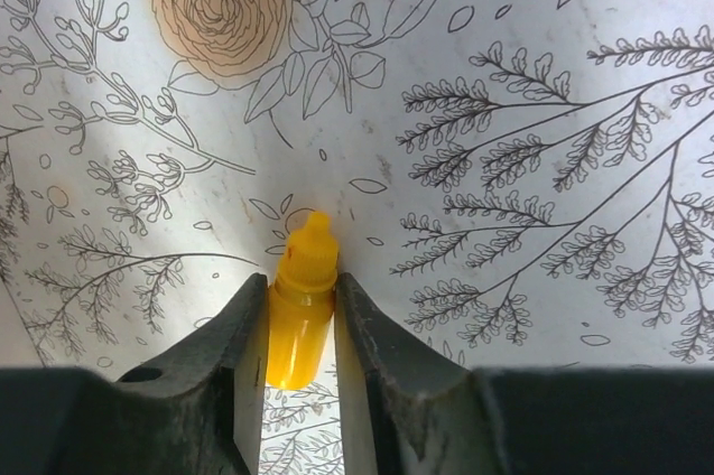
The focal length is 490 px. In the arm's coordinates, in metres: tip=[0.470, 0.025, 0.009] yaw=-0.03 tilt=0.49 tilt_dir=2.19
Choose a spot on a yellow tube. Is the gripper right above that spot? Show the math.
Yellow tube: pixel (302, 298)
Going straight down, the gripper lands at: (302, 284)
Error right in the image: about 0.003 m
Error up in the image: about 0.002 m
Image right, in the arm's axes = (cos(yaw), sin(yaw)) = (cos(-0.03), sin(-0.03)) = (1.000, -0.030)
Image up, in the arm's axes = (-sin(yaw), cos(yaw)) = (0.030, 1.000)
Move = error right * image right + error up * image up = 0.003 * (1.000, -0.030) + 0.002 * (0.030, 1.000) = (0.003, 0.002) m
Target = tip + move = (0.470, 0.025) + (0.003, 0.002) = (0.473, 0.027) m
Length of the move = sqrt(0.003^2 + 0.002^2) = 0.004 m
Lined up (within 0.02 m)? 0.004 < 0.02, so yes
